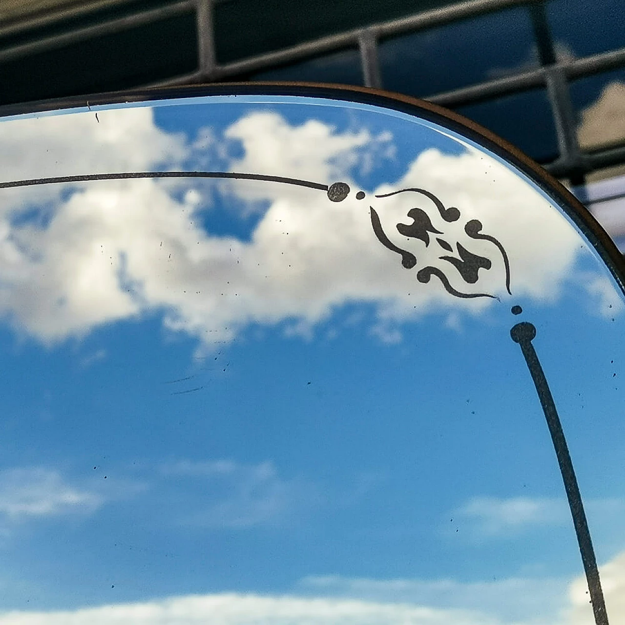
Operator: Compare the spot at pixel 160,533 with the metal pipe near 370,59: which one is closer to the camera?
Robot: The spot at pixel 160,533, by the look of it.
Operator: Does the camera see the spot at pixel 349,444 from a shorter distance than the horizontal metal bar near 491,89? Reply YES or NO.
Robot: YES
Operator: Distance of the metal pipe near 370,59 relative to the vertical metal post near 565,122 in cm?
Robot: Around 25.5 centimetres, point to point.
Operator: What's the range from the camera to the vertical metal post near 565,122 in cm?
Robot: The depth is 130.5 centimetres.
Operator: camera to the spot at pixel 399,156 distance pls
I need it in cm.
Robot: Maybe 110.4 centimetres.
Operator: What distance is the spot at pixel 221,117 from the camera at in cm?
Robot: It's 116.0 centimetres away.
